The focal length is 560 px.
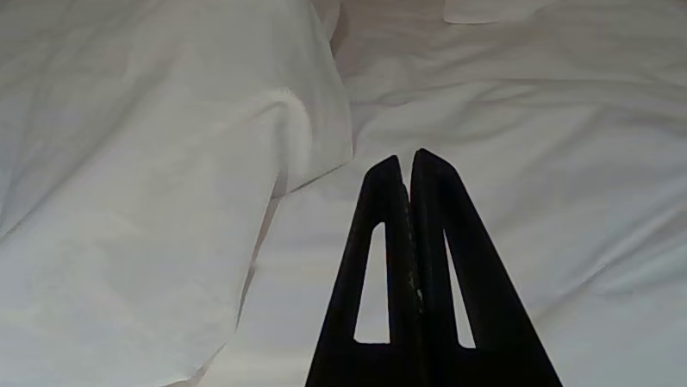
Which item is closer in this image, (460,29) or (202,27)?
(202,27)

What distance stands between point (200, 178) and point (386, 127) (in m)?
0.163

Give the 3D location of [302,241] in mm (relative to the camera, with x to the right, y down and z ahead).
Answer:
(-28, 35, 401)

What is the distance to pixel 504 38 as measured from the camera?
512 millimetres

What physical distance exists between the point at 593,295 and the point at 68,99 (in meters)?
0.366

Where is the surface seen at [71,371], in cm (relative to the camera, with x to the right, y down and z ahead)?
(-17.3, 11.4, 36.1)

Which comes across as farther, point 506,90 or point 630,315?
point 506,90

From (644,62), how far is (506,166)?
0.490 feet

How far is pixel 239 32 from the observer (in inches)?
13.69

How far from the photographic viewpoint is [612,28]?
47.6cm

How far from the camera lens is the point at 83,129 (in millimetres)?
364

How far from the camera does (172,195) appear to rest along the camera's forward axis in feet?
1.158

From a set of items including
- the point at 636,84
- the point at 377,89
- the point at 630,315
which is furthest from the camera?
the point at 377,89

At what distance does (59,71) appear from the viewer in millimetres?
391

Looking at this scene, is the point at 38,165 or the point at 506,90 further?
the point at 506,90

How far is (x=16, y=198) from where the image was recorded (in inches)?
14.69

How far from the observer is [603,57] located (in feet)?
1.494

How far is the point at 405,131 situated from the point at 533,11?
0.662ft

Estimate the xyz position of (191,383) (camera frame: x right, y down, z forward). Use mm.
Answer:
(-98, 124, 367)

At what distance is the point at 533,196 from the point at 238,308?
0.219m

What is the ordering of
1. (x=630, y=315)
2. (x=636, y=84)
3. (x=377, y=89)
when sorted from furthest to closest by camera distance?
(x=377, y=89), (x=636, y=84), (x=630, y=315)

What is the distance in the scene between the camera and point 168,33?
13.75 inches

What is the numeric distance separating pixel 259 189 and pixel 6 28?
0.999 ft
